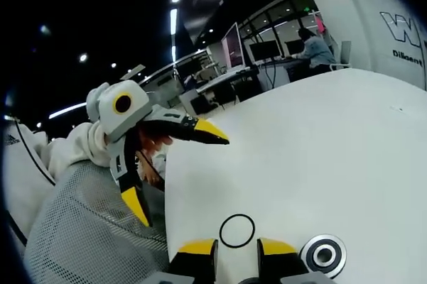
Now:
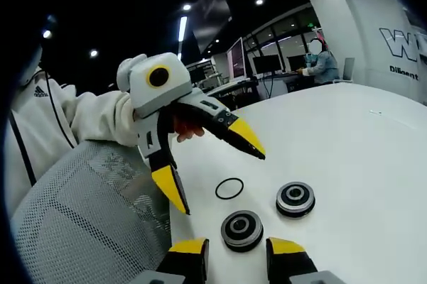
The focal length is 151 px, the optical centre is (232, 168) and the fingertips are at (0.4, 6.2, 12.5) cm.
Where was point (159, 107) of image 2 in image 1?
[126, 130]
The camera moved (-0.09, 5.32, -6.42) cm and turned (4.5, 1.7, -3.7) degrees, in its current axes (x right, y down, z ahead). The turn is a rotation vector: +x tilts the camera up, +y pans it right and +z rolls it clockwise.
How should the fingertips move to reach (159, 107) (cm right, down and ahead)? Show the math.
Same point in image 1: (126, 130)
Lens distortion: too large to triangulate
Estimated depth ≈ 15.6 cm
Right of the camera ≈ -8.8 cm
Down from the camera ≈ -7.4 cm
From the fingertips = (right, down, depth) - fingertips = (-8.8, -7.4, 15.6) - (0.4, 6.2, 12.5) = (-9.2, -13.6, 3.1) cm
Between the fingers? no
